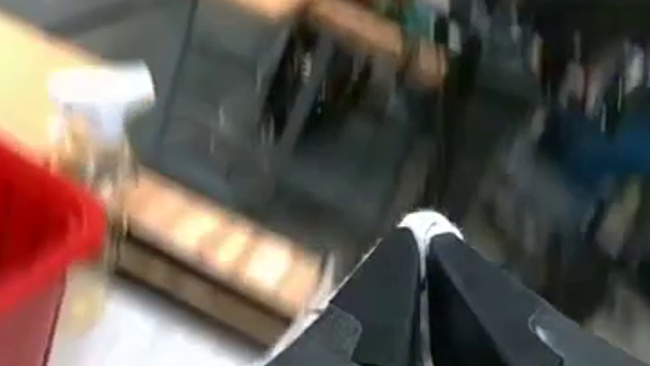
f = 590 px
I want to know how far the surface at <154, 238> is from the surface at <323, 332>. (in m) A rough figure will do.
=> I'd say 0.71 meters.
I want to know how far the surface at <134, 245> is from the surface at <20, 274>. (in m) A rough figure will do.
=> I'd say 0.37 meters.
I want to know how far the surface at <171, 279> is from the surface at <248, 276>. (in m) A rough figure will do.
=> I'd say 0.09 meters.
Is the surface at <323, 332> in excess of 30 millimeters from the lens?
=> Yes
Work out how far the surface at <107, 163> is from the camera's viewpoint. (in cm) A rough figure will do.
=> It's 51 centimeters away.
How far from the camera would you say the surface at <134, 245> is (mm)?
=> 729 millimeters from the camera.
